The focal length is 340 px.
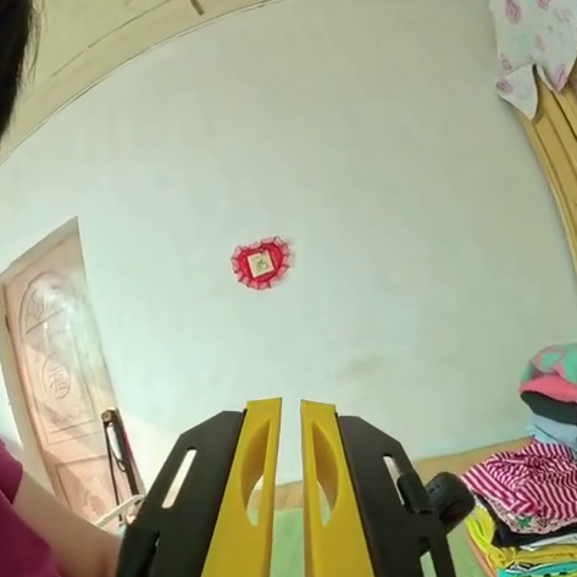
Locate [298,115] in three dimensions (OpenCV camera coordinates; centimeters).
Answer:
(6.9, -128.5, 247.0)

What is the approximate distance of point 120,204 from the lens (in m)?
2.730

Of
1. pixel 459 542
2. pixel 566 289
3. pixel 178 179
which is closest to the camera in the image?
pixel 459 542

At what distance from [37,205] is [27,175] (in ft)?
1.654

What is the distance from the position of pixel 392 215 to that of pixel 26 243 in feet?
11.167

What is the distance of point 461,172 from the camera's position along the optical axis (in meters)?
2.198

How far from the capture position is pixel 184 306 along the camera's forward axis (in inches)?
97.74

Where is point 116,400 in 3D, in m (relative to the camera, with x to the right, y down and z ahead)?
(-1.498, 0.874, 2.628)

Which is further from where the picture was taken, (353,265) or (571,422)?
(353,265)

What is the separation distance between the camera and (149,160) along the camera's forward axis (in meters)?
2.707

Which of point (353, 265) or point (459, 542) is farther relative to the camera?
point (353, 265)

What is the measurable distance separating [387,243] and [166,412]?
2021mm

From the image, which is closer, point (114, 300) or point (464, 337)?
point (464, 337)

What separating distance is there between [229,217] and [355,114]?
3.792 ft

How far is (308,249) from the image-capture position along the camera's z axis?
2.318 metres

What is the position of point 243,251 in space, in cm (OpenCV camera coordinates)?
(-30.6, -25.9, 241.5)

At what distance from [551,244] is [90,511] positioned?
4.777 meters

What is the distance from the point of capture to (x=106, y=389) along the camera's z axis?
9.005 feet

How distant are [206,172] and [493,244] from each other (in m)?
2.034

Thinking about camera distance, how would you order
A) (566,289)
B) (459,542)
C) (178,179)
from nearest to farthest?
(459,542), (566,289), (178,179)

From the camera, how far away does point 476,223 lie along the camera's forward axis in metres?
2.131

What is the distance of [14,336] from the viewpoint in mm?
3149

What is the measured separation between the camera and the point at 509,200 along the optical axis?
211.8cm
